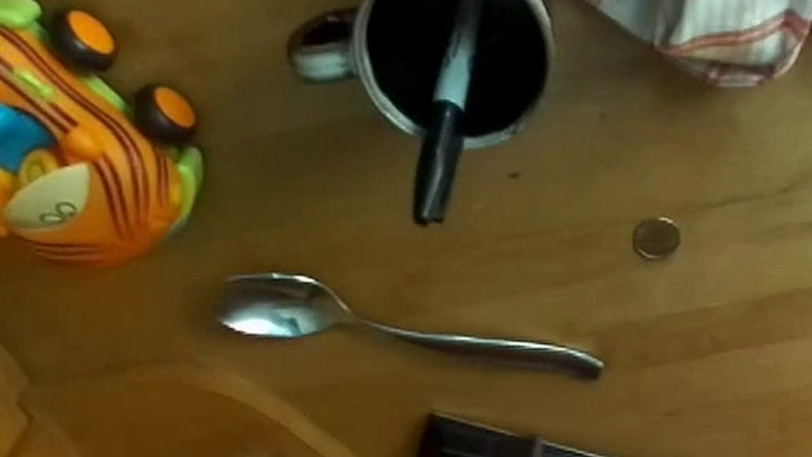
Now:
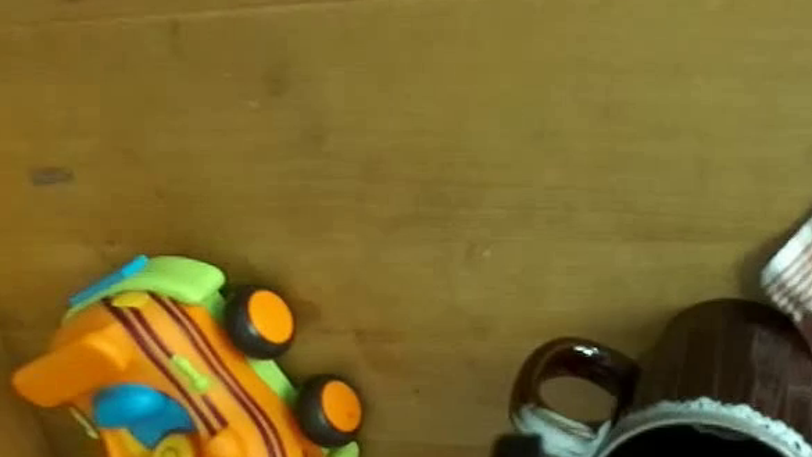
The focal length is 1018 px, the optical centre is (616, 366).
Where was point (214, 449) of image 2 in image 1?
[72, 143]
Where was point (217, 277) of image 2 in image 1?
[32, 6]
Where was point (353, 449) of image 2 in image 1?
[194, 152]
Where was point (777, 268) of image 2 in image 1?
out of view
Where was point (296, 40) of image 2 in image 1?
out of view
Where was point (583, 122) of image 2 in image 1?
out of view
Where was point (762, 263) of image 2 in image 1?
out of view
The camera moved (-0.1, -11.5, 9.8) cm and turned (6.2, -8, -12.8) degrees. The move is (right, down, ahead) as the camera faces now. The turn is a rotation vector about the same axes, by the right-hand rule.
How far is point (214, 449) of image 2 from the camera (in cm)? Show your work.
Same point in image 1: (72, 143)
Lens distortion: small
Corrected for the turn = (72, 143) rotated by (-6.2, 8, 12.8) degrees = (297, 175)
Disparity in y = 175 - 449 = -274 px
Pixels from centre = 175 - 366 = -191 px
Depth = (focal length · move down - pixels from centre · move ahead) / disparity = (1018 · (-11.5) - (-191) · 9.8) / (-274) = (-11707 - (-1871.8)) / (-274) = -9835.2 / (-274) = 35.9 cm
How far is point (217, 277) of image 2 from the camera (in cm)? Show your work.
Same point in image 1: (32, 6)
Lens distortion: small
Corrected for the turn = (32, 6) rotated by (-6.2, 8, 12.8) degrees = (295, 50)
Disparity in y = 50 - 277 = -227 px
Pixels from centre = 50 - 366 = -316 px
Depth = (focal length · move down - pixels from centre · move ahead) / disparity = (1018 · (-11.5) - (-316) · 9.8) / (-227) = (-11707 - (-3096.8)) / (-227) = -8610.2 / (-227) = 37.9 cm
